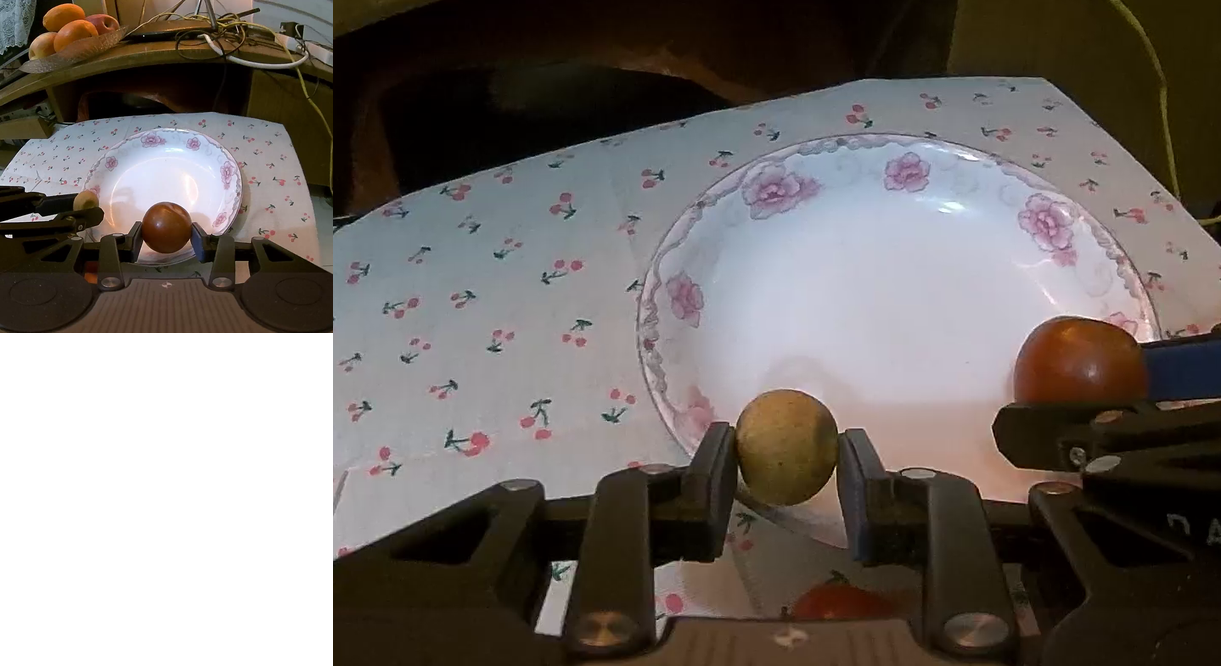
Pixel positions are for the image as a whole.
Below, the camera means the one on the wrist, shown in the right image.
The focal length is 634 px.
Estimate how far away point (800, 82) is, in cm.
40.1
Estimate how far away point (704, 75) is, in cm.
34.9
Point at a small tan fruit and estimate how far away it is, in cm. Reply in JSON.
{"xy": [785, 457], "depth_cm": 13.8}
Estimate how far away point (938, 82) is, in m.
0.358
